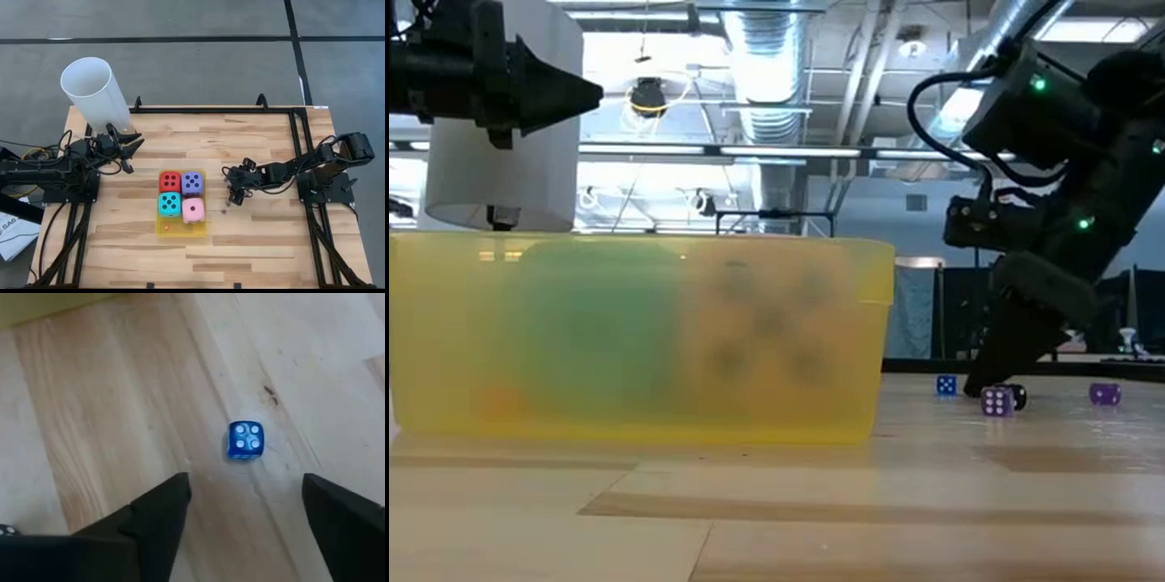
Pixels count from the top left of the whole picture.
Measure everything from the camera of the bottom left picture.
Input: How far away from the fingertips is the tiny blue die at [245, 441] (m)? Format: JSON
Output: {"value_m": 0.018}
